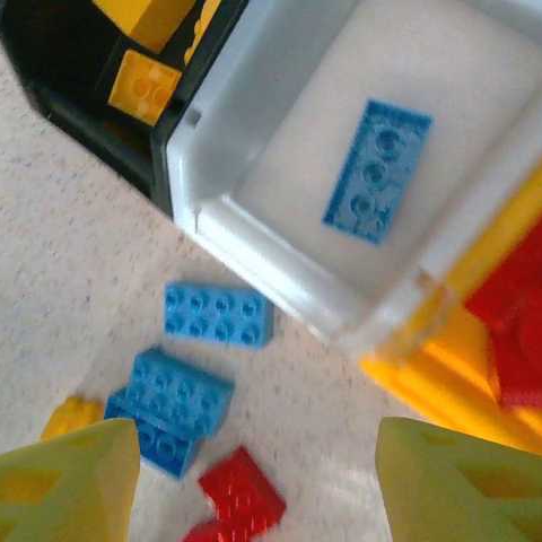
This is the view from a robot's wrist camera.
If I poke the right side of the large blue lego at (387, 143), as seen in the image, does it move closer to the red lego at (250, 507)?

Yes

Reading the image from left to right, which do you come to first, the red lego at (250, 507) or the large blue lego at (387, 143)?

The red lego

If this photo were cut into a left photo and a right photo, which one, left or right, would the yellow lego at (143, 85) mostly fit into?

Left

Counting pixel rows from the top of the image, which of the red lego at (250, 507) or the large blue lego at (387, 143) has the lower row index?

The large blue lego

